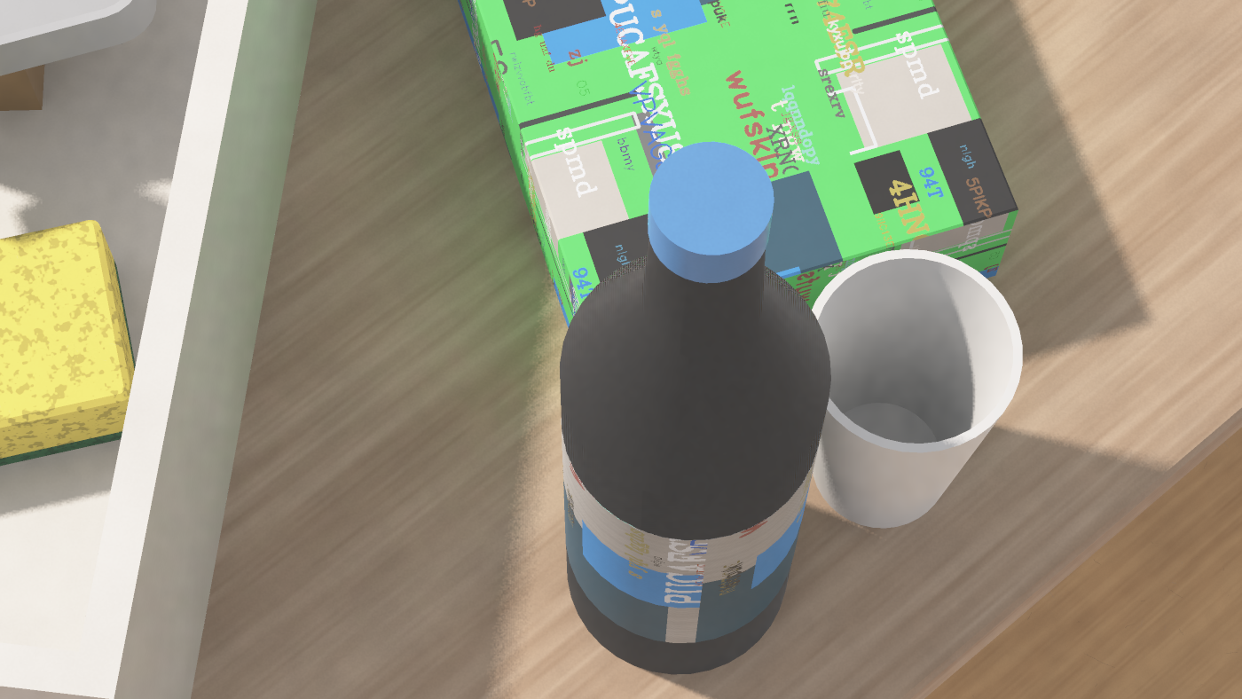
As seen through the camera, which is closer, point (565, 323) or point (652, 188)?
point (652, 188)

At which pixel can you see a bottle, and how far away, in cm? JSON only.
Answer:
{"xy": [690, 425], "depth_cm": 71.5}

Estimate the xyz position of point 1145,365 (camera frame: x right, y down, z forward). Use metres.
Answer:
(0.186, 0.006, 0.952)

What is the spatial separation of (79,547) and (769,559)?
0.253 metres

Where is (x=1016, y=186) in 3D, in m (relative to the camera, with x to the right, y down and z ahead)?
(0.144, -0.059, 0.977)

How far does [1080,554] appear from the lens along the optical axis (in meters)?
0.930

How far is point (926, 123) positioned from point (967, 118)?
0.047ft

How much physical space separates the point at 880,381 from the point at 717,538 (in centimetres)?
17.4

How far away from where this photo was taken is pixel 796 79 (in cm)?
92.8

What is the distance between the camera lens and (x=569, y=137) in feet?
3.015

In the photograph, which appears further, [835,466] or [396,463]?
[396,463]

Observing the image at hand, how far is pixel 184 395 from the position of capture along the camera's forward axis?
32.94 inches

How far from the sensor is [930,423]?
0.936 metres

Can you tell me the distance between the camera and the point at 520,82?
926 mm

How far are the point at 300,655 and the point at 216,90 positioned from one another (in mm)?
196

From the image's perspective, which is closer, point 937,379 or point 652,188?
point 652,188

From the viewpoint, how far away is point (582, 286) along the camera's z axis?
2.947 feet

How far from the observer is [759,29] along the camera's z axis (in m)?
0.935
